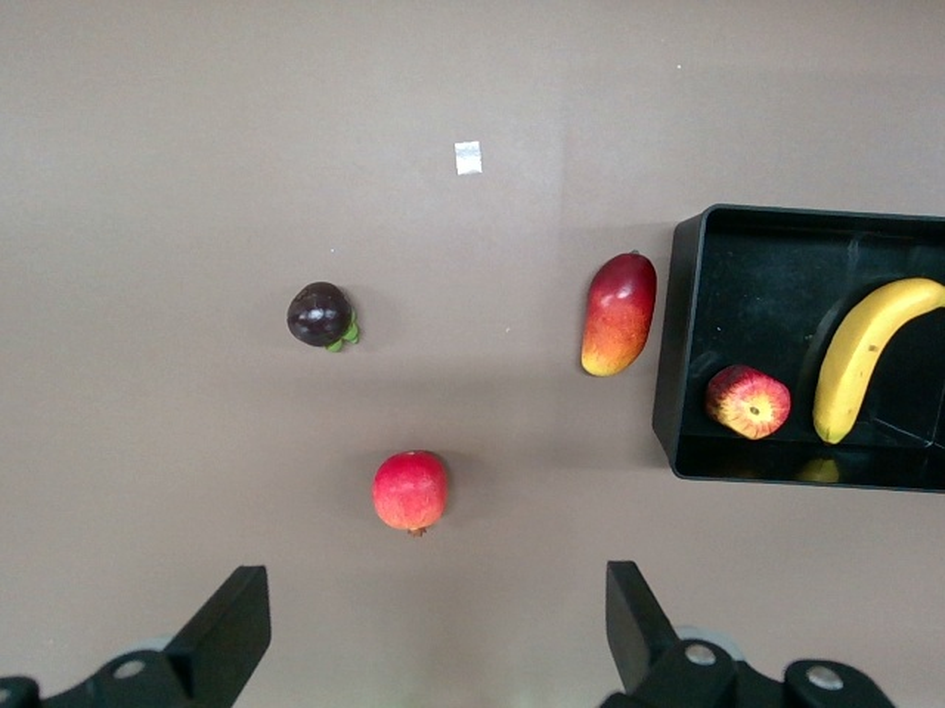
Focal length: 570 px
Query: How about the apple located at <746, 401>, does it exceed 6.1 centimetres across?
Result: yes
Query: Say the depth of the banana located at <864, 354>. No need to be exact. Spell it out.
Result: fifty-four centimetres
